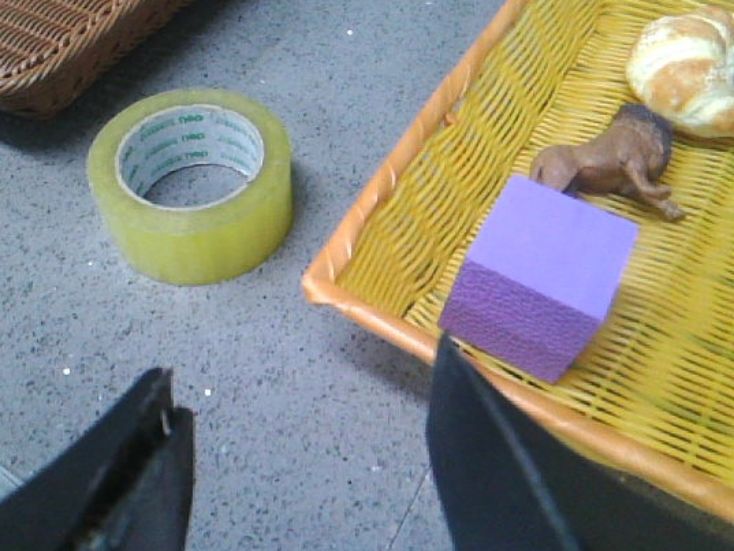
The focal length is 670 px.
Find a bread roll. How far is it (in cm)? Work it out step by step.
Pixel: (681, 64)
Opposite edges: (680, 15), (680, 129)
Span in pixels = 129 − 15 = 114 px
Actual span ≈ 6.9 cm
Depth = focal length × actual span / span in pixels = 670 × 6.9 / 114 = 40.6 cm
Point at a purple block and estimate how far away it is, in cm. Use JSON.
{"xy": [535, 287], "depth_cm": 28.0}
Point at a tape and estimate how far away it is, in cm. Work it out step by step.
Pixel: (197, 244)
Opposite edges: (90, 187), (290, 187)
Span in pixels = 290 − 90 = 200 px
Actual span ≈ 10.6 cm
Depth = focal length × actual span / span in pixels = 670 × 10.6 / 200 = 35.5 cm
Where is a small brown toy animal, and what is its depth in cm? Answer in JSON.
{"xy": [626, 157], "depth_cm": 37.3}
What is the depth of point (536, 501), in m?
0.072
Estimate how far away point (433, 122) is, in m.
0.362
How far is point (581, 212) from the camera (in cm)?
30.5
